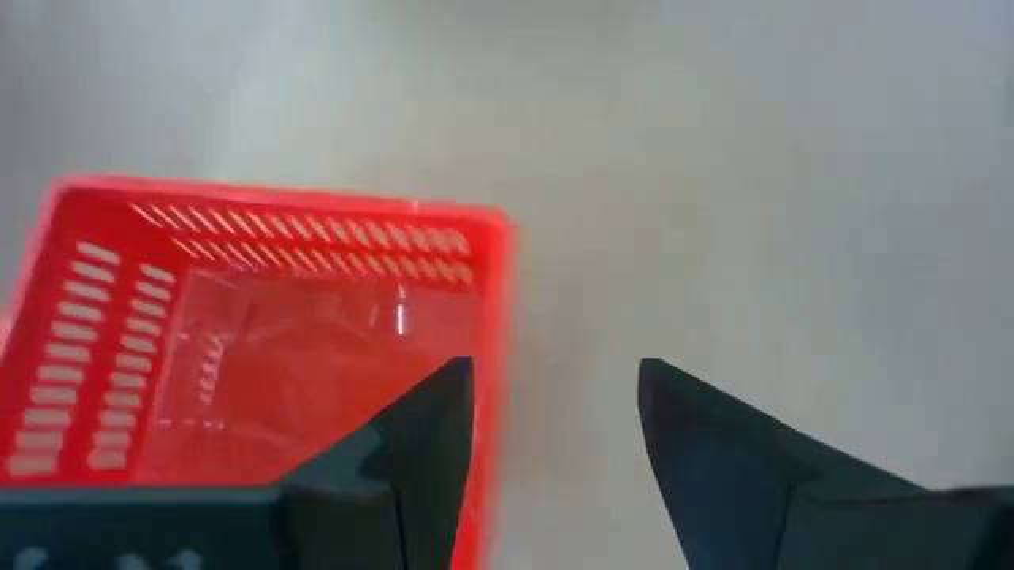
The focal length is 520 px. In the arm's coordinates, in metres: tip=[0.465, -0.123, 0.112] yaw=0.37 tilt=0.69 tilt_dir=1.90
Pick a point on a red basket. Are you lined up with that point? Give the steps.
Red basket: pixel (238, 311)
Spot straight below the gripper: (525, 426)
Gap right in the image ≈ -0.131 m
Gap up in the image ≈ 0.050 m
Image right, in the arm's axes = (cos(yaw), sin(yaw)) = (cos(0.37), sin(0.37)) = (0.932, 0.362)
Image up, in the arm's axes = (-sin(yaw), cos(yaw)) = (-0.362, 0.932)
Move = gap right × image right + gap up × image up = -0.131 × (0.932, 0.362) + 0.050 × (-0.362, 0.932) = (-0.140, -0.001) m
Target = tip + move = (0.465, -0.123) + (-0.140, -0.001) = (0.325, -0.124) m
Distance to move = √((-0.140)² + (-0.001)²) = 0.140 m
Lined up (within 0.02 m)? 0.140 ≥ 0.02, so no
